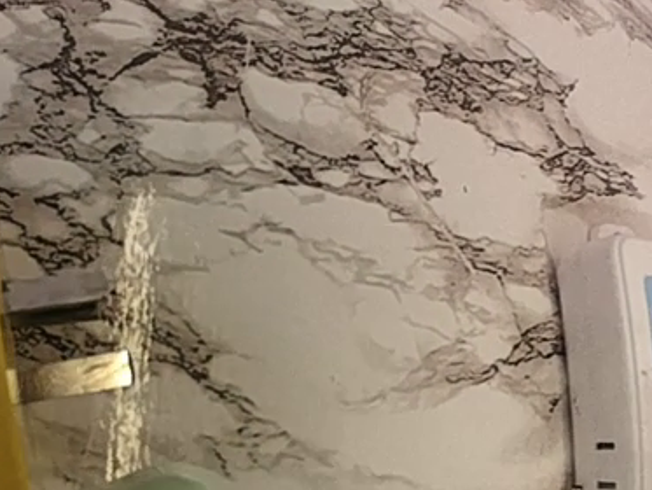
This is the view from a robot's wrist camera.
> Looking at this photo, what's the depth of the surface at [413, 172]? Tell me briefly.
Approximately 180 mm.
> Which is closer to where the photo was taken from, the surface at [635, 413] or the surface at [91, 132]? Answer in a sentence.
The surface at [91, 132] is closer to the camera.
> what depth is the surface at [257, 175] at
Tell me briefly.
155 mm or so.
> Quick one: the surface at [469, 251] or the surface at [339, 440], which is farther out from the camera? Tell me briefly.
Looks like the surface at [469, 251].
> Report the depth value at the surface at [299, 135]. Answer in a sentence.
It's roughly 164 mm from the lens.
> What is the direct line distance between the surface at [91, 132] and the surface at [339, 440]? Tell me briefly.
Roughly 100 mm.
